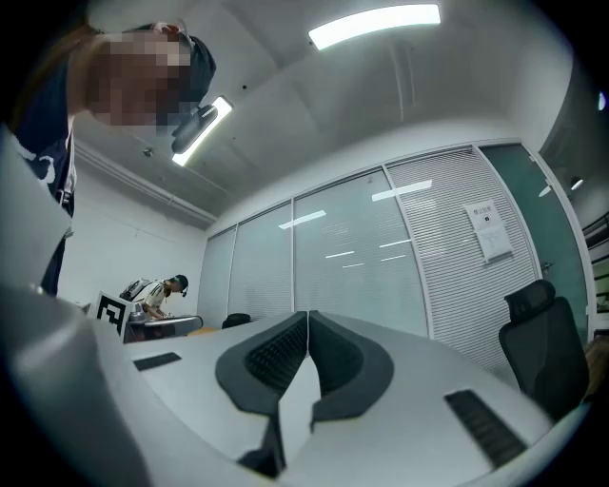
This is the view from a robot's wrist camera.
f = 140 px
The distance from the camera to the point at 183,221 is 2.33 metres.
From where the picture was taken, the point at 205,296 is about 2.06 metres away.
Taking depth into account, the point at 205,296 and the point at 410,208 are 3.02 metres apart.
